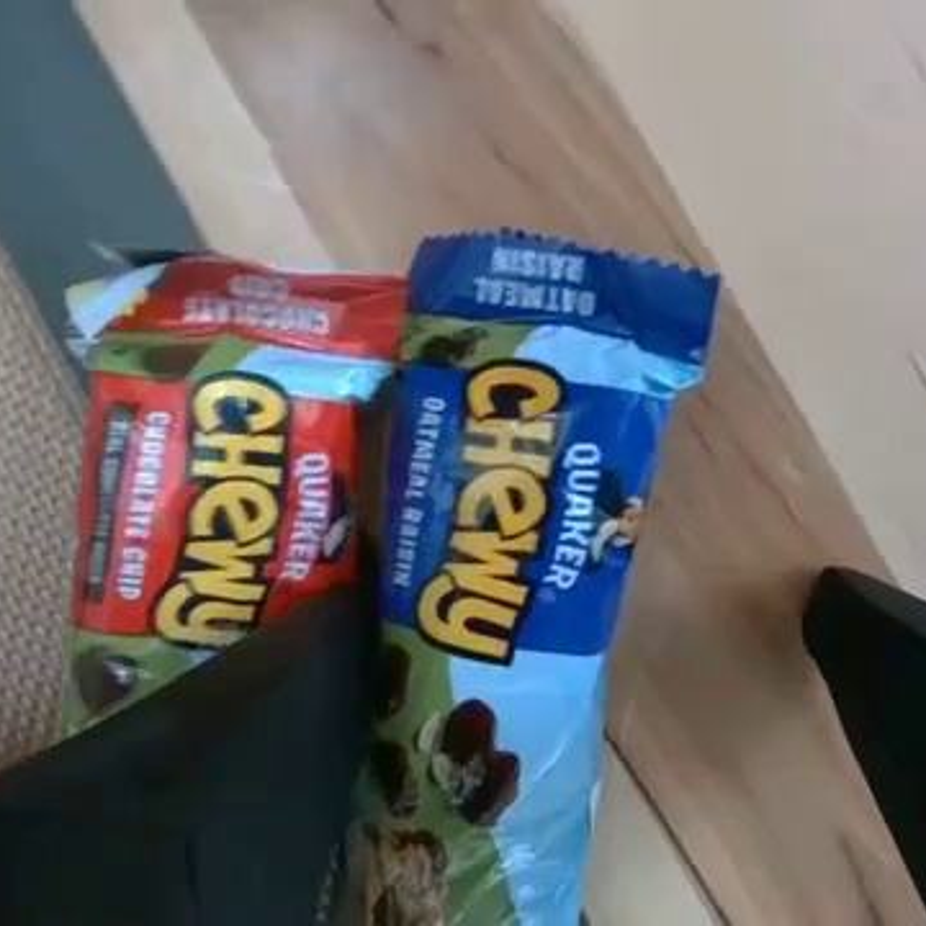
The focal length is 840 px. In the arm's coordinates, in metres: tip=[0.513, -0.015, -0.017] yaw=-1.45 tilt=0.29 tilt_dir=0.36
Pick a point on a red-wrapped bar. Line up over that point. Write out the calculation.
Red-wrapped bar: at (207, 490)
Going straight down, the gripper lands at: (608, 607)
Gap right in the picture ≈ -0.041 m
Gap up in the picture ≈ 0.018 m
Picture right, in the arm's axes = (cos(yaw), sin(yaw)) = (cos(-1.45), sin(-1.45)) = (0.121, -0.993)
Picture up, in the arm's axes = (-sin(yaw), cos(yaw)) = (0.993, 0.121)
Move = gap right × picture right + gap up × picture up = -0.041 × (0.121, -0.993) + 0.018 × (0.993, 0.121) = (0.013, 0.043) m
New position = tip + move = (0.513, -0.015) + (0.013, 0.043) = (0.526, 0.028) m
Distance to move = √(0.013² + 0.043²) = 0.045 m
Lined up to begin with (within 0.02 m)? 0.045 ≥ 0.02, so no
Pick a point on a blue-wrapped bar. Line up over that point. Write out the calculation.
Blue-wrapped bar: at (502, 556)
Going straight down, the gripper lands at: (608, 607)
Gap right in the picture ≈ -0.011 m
Gap up in the picture ≈ 0.011 m
Picture right, in the arm's axes = (cos(yaw), sin(yaw)) = (cos(-1.45), sin(-1.45)) = (0.121, -0.993)
Picture up, in the arm's axes = (-sin(yaw), cos(yaw)) = (0.993, 0.121)
Move = gap right × picture right + gap up × picture up = -0.011 × (0.121, -0.993) + 0.011 × (0.993, 0.121) = (0.010, 0.012) m
New position = tip + move = (0.513, -0.015) + (0.010, 0.012) = (0.523, -0.003) m
Distance to move = √(0.010² + 0.012²) = 0.016 m
Lined up to begin with (within 0.02 m)? 0.016 < 0.02, so yes
